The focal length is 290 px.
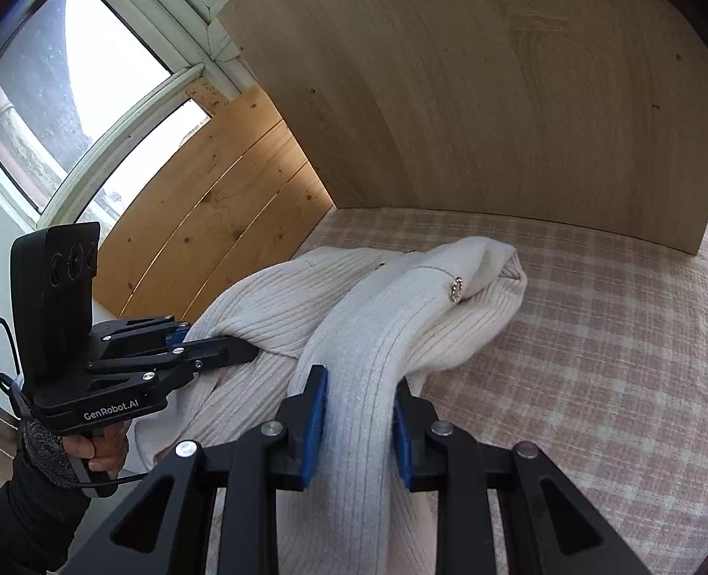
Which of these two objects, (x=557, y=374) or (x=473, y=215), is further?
(x=473, y=215)

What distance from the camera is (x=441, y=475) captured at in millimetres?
62

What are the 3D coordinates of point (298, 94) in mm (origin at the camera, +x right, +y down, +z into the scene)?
(-73, -257, 312)

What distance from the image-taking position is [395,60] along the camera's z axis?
216 millimetres

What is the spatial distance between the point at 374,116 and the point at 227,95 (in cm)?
30.2

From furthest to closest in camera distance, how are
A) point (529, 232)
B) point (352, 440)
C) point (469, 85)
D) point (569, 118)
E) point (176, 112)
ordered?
point (176, 112), point (529, 232), point (469, 85), point (569, 118), point (352, 440)

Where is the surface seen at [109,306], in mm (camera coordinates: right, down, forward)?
(-349, 22, 297)

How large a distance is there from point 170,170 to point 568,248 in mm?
509

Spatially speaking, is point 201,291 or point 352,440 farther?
point 201,291

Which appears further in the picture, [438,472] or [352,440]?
[352,440]

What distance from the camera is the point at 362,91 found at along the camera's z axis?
0.879 ft

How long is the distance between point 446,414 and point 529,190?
0.774 feet

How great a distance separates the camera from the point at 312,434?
80 millimetres

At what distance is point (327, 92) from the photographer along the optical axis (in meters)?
0.292

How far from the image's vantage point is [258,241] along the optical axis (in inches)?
16.56

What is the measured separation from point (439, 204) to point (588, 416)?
287 mm

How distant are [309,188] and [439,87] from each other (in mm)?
291

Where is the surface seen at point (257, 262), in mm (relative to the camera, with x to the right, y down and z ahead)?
(-147, -39, 422)

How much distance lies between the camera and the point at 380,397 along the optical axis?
9.6 centimetres

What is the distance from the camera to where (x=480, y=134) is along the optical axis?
0.772ft

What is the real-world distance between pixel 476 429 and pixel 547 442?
57 millimetres

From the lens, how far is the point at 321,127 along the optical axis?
346mm

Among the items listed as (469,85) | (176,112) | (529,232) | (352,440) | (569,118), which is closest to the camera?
(352,440)
